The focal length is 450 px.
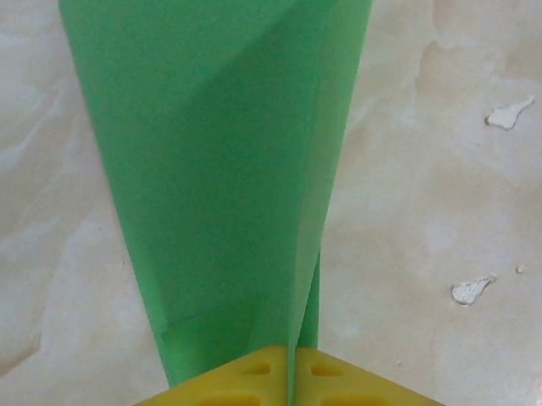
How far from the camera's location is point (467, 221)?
0.12 meters

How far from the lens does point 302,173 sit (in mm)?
119

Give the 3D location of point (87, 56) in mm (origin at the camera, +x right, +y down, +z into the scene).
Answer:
(-53, -42, 130)

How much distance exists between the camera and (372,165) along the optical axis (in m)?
0.12

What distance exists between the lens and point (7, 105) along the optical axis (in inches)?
4.96

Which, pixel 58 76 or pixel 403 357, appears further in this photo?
pixel 58 76

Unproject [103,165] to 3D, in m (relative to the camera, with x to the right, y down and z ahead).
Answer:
(-0.044, -0.010, 0.120)

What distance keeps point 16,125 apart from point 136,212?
0.04 metres

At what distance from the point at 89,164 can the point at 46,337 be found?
4.5 centimetres

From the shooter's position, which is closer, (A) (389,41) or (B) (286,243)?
(B) (286,243)

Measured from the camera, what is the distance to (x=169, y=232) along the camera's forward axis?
0.11 m

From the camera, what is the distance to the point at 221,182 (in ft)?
0.39

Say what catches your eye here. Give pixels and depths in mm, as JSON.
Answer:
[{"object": "green paper", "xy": [228, 159], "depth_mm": 120}]

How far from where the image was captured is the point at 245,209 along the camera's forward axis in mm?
115

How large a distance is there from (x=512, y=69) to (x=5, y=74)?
14.7cm

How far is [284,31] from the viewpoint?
0.430 feet

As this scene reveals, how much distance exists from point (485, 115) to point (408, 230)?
0.04m

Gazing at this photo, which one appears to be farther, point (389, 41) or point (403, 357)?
point (389, 41)
